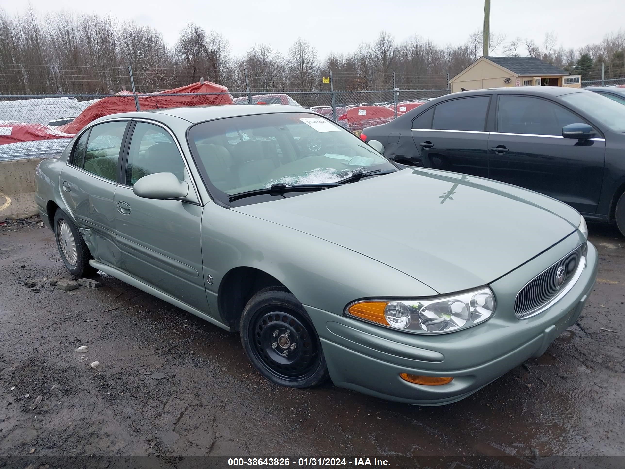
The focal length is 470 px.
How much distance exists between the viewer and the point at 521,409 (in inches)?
97.5

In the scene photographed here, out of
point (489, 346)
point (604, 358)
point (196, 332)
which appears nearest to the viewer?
point (489, 346)

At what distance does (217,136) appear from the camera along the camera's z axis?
3227 mm

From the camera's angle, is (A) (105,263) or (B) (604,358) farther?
(A) (105,263)

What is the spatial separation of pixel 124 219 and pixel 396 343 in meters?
2.33

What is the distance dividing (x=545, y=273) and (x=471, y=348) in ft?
2.18

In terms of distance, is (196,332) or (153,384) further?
(196,332)

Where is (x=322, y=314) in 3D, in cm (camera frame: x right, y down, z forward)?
(5, 38, 229)

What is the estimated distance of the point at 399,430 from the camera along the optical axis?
2.38 meters

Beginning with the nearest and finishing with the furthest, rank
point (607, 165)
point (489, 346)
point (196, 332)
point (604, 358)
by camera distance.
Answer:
point (489, 346) → point (604, 358) → point (196, 332) → point (607, 165)

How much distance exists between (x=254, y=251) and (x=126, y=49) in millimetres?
32568

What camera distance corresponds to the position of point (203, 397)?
2.75 metres

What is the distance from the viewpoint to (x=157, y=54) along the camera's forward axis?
2920cm

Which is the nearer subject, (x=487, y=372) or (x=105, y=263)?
(x=487, y=372)

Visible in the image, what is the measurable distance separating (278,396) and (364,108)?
1440 cm

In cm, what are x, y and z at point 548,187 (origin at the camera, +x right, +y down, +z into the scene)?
(249, -49, 500)

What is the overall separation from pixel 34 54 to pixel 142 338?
100 ft

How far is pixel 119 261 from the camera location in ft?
12.3

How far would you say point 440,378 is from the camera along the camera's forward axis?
6.76ft

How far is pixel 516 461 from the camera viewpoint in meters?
2.13

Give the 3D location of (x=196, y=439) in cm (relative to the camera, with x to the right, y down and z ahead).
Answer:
(-59, 104, 241)

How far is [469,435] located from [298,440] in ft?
2.74

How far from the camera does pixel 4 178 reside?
745cm
